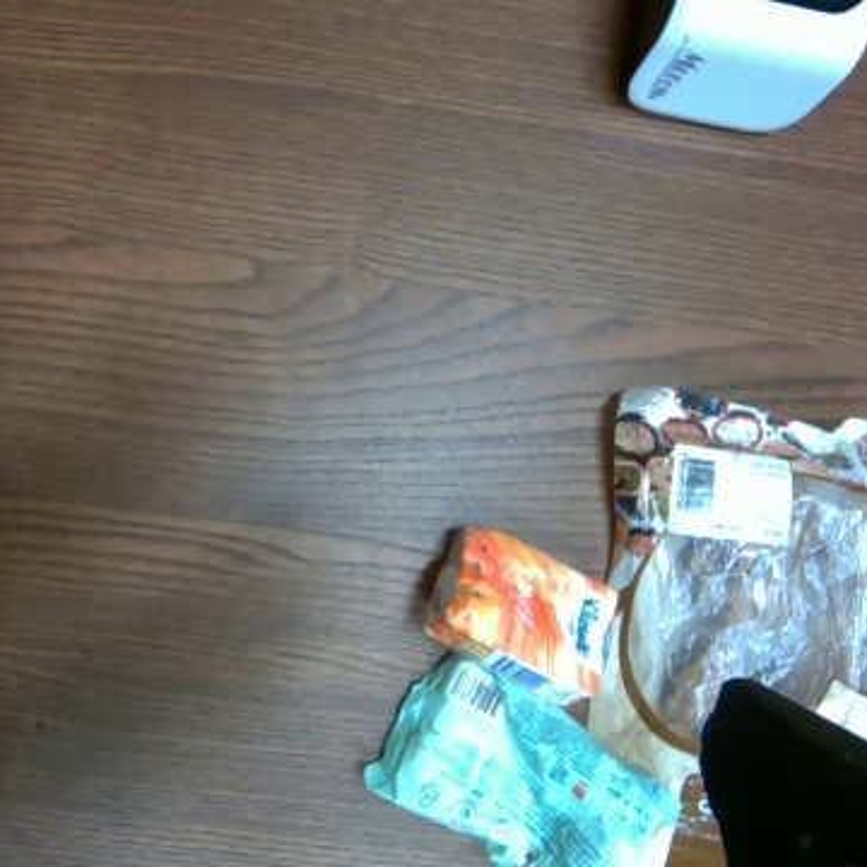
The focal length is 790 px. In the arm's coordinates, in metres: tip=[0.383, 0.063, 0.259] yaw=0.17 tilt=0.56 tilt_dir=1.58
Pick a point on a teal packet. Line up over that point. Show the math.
Teal packet: at (494, 767)
Going straight down, the gripper lands at: (268, 563)
Gap right in the image: about 0.098 m
Gap up in the image: about -0.086 m
Image right, in the arm's axes = (cos(yaw), sin(yaw)) = (cos(0.17), sin(0.17)) = (0.986, 0.169)
Image up, in the arm's axes = (-sin(yaw), cos(yaw)) = (-0.169, 0.986)
Move = gap right * image right + gap up * image up = 0.098 * (0.986, 0.169) + (-0.086) * (-0.169, 0.986) = (0.111, -0.068) m
New position = tip + move = (0.383, 0.063) + (0.111, -0.068) = (0.494, -0.005) m
Length of the move = sqrt(0.111^2 + (-0.068)^2) = 0.130 m
Lined up already (within 0.02 m)? 0.130 >= 0.02, so no
